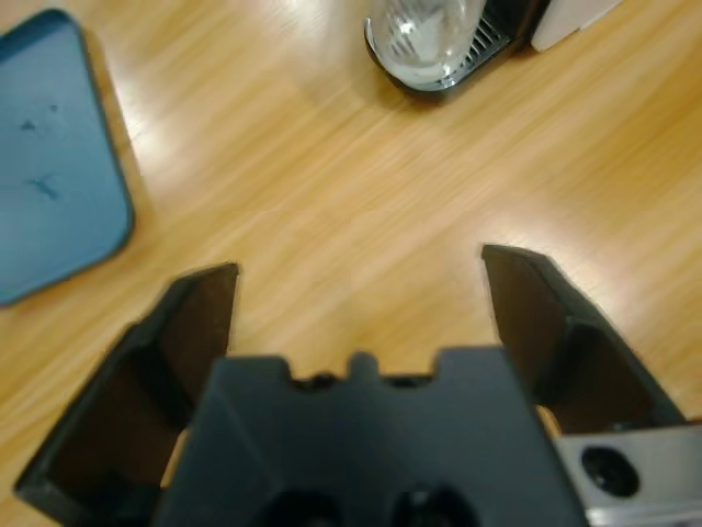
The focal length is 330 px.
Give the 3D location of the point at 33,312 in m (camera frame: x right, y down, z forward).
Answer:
(-0.263, 0.022, 0.258)

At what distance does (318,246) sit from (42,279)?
0.227m

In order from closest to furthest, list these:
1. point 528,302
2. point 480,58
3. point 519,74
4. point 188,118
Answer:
point 528,302 → point 480,58 → point 519,74 → point 188,118

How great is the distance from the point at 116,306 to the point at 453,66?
0.298 metres

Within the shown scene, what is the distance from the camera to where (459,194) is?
0.234 meters

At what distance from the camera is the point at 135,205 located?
0.839 ft

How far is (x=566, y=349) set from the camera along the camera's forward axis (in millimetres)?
76

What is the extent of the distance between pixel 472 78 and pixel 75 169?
0.313 metres

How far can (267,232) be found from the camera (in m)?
0.245

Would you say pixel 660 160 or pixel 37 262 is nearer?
pixel 660 160

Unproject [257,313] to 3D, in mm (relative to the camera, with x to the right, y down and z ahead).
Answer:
(-75, 21, 242)

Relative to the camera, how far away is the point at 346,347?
23.4cm

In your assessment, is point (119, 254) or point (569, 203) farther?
point (119, 254)

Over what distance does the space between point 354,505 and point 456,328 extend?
201 mm

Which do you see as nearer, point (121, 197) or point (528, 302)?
point (528, 302)

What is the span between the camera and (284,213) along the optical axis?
0.244 m

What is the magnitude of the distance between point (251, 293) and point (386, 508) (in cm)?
22.1

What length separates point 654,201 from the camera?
8.70 inches

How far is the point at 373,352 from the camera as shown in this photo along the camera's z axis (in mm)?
233

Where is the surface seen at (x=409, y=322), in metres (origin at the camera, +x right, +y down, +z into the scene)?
(0.037, 0.027, 0.231)

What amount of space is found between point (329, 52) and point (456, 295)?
20.8 cm

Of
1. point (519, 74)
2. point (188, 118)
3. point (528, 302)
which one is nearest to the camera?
point (528, 302)

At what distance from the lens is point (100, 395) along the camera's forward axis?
6.2 cm
